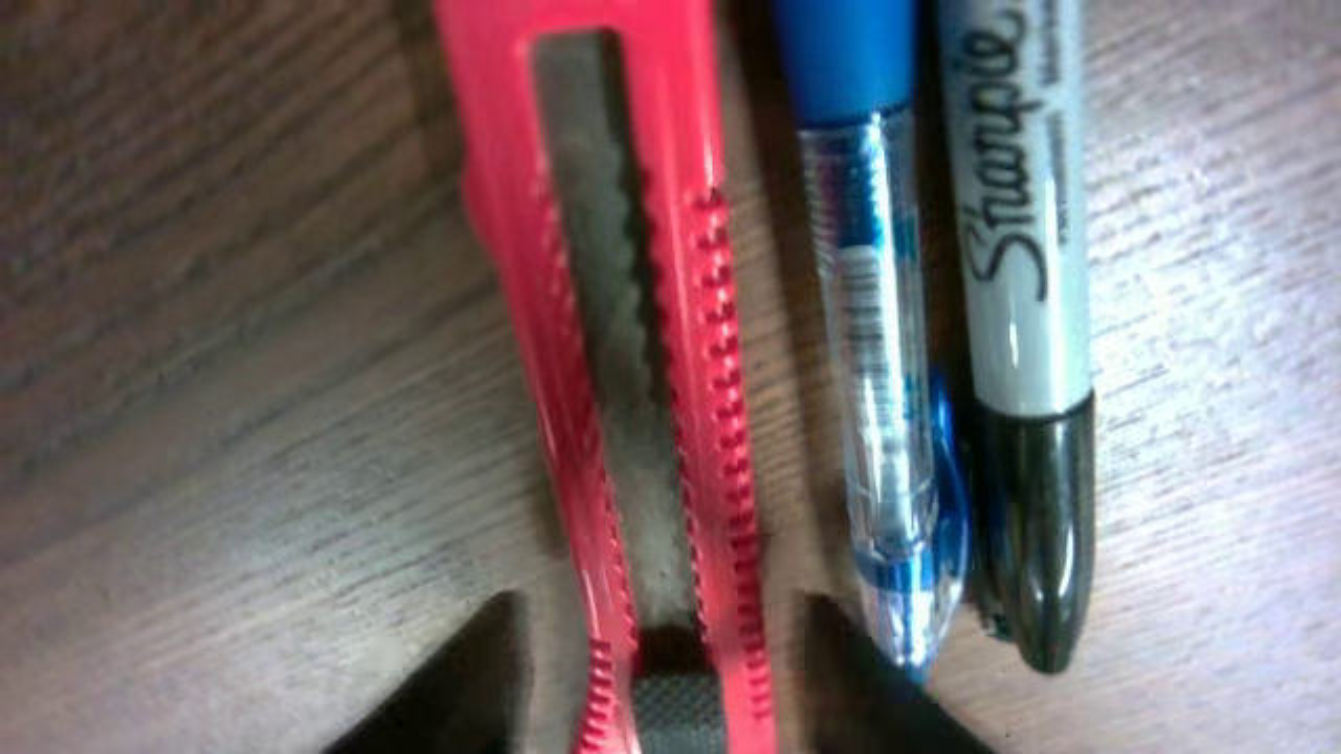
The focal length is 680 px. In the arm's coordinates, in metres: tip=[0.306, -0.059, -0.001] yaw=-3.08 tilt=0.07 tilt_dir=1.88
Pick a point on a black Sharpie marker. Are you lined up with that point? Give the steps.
Black Sharpie marker: pixel (1027, 275)
Where the gripper would land: (662, 615)
Gap right in the picture ≈ 0.038 m
Gap up in the picture ≈ 0.052 m
Picture right, in the arm's axes = (cos(yaw), sin(yaw)) = (cos(-3.08), sin(-3.08)) = (-0.998, -0.062)
Picture up, in the arm's axes = (-sin(yaw), cos(yaw)) = (0.062, -0.998)
Move = gap right × picture right + gap up × picture up = 0.038 × (-0.998, -0.062) + 0.052 × (0.062, -0.998) = (-0.035, -0.054) m
New position = tip + move = (0.306, -0.059) + (-0.035, -0.054) = (0.271, -0.113) m
Length of the move = √((-0.035)² + (-0.054)²) = 0.064 m
Lined up (within 0.02 m)? 0.064 ≥ 0.02, so no
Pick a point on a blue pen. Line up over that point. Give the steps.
Blue pen: pixel (870, 315)
Where the gripper would land: (662, 615)
Gap right in the picture ≈ 0.023 m
Gap up in the picture ≈ 0.047 m
Picture right, in the arm's axes = (cos(yaw), sin(yaw)) = (cos(-3.08), sin(-3.08)) = (-0.998, -0.062)
Picture up, in the arm's axes = (-sin(yaw), cos(yaw)) = (0.062, -0.998)
Move = gap right × picture right + gap up × picture up = 0.023 × (-0.998, -0.062) + 0.047 × (0.062, -0.998) = (-0.020, -0.048) m
New position = tip + move = (0.306, -0.059) + (-0.020, -0.048) = (0.286, -0.107) m
Length of the move = √((-0.020)² + (-0.048)²) = 0.052 m
Lined up before moving (within 0.02 m)? 0.052 ≥ 0.02, so no
